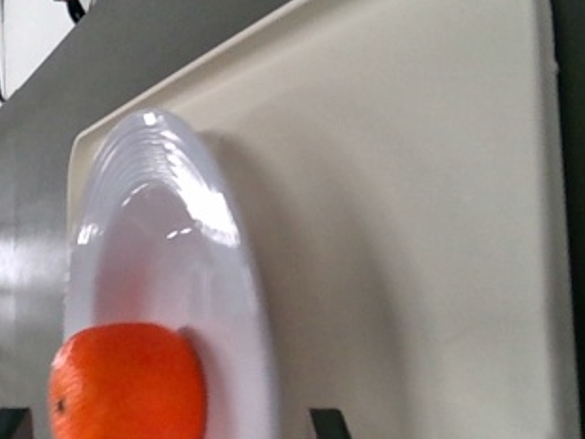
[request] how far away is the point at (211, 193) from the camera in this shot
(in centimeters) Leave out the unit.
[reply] 24.2
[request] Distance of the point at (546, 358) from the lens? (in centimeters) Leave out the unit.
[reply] 17.1
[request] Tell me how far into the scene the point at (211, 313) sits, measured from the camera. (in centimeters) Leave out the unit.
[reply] 31.7
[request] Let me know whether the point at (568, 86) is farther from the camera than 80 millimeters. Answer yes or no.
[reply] yes
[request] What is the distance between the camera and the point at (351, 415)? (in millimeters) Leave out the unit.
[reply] 232
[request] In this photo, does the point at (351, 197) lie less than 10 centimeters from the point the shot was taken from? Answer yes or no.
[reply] no
